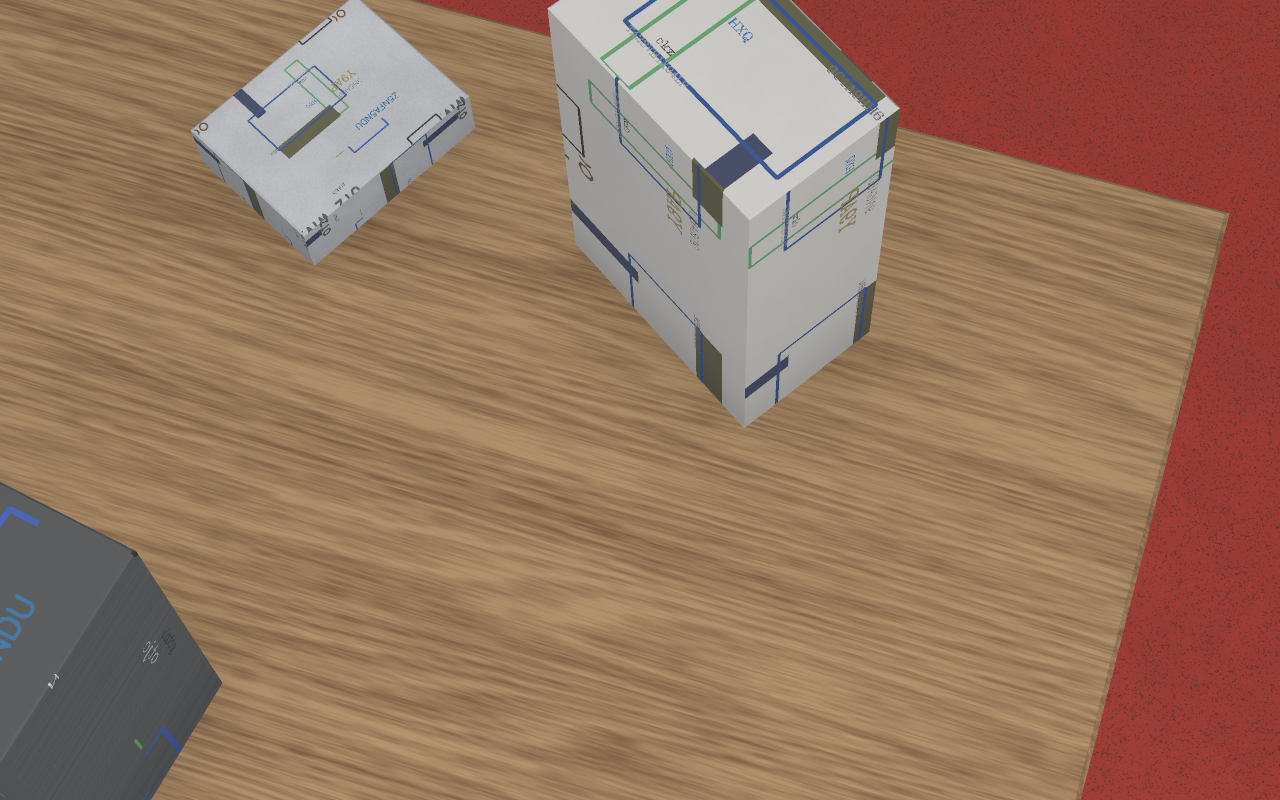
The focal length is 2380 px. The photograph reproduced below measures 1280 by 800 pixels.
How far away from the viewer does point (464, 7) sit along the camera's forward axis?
5.570 ft

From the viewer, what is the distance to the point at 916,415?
886mm

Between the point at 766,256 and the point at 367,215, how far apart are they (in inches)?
8.45

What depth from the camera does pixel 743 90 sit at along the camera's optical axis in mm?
752

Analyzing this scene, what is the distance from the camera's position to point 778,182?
738mm

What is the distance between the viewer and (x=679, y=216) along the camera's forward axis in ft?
2.590

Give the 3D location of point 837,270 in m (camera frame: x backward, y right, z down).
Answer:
(-0.823, 0.068, -0.045)

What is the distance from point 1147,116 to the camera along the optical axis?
1.645 meters

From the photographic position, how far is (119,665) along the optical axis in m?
0.753

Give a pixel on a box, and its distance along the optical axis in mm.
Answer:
[334,129], 912 mm

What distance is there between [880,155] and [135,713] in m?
0.305

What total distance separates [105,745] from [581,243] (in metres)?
0.268

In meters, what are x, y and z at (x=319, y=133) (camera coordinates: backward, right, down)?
(-0.912, -0.123, -0.102)

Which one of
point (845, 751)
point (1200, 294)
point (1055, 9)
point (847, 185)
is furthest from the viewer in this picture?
point (1055, 9)

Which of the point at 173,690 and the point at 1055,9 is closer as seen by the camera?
the point at 173,690

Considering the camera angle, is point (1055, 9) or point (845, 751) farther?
point (1055, 9)

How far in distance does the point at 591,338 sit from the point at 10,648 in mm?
273

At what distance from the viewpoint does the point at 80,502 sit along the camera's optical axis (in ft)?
2.895
